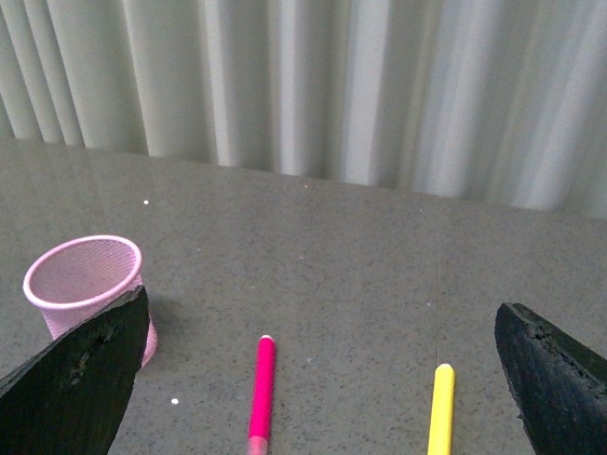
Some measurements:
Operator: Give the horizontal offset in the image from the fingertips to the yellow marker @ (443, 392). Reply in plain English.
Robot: 117mm to the right, more or less.
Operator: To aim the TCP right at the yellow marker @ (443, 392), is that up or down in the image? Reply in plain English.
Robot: Shift down.
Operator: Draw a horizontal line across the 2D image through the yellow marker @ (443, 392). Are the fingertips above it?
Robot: Yes.
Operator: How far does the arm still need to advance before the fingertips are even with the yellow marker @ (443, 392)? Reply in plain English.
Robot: Something like 151mm.
